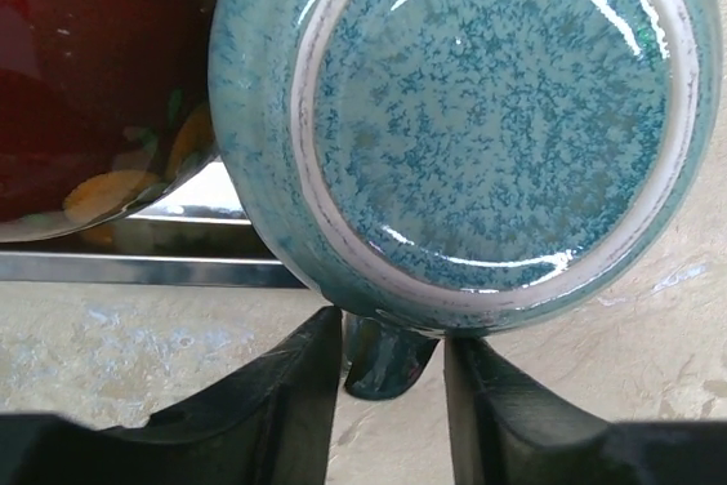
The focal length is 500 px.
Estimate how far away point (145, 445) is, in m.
0.04
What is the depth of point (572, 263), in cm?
9.2
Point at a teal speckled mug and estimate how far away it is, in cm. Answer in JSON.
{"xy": [464, 112], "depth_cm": 8.0}
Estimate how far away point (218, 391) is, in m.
0.09
